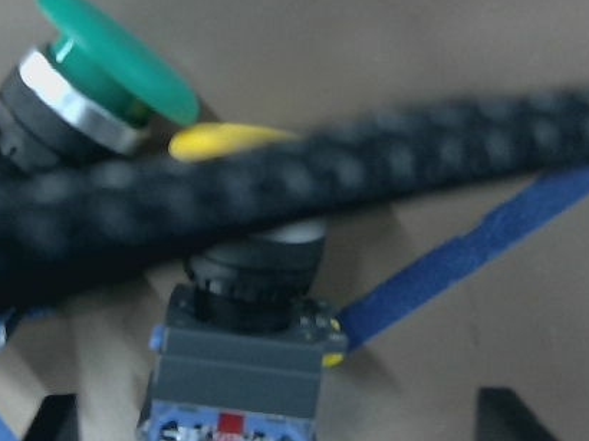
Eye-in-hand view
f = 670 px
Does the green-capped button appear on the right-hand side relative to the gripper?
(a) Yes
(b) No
(b)
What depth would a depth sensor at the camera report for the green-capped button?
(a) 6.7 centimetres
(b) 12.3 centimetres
(b)
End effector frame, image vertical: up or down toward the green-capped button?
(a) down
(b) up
(b)
